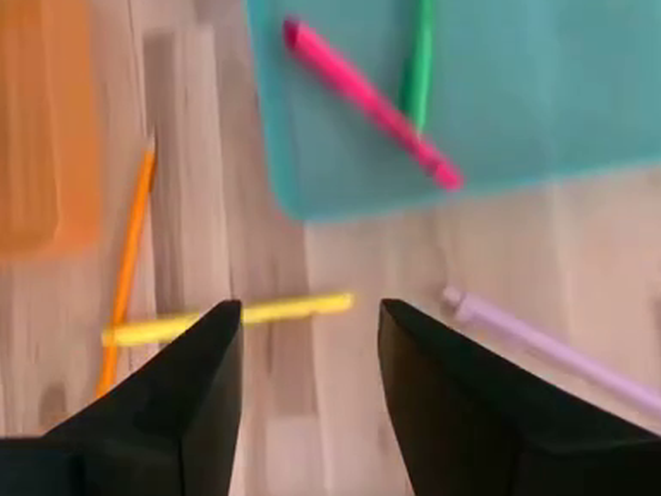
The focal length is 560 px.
Based on this photo, what's the distance between the spot at <445, 157> and the spot at <406, 170>? Give it in m. Answer: 0.023
Based on this photo, what's the distance between the spot at <66, 400> and the spot at <174, 248>? Give it in m. Answer: 0.108
Based on this photo, what's the distance between the spot at <539, 357> and the spot at <382, 453>? Give it in m. Answer: 0.099
Guess how far the spot at <45, 11> is from the lens. Give it in m. Answer: 0.265
depth from camera for the spot at <174, 248>
Give it in m. Answer: 0.315
the depth at the spot at <445, 157>? Give it in m. Answer: 0.320
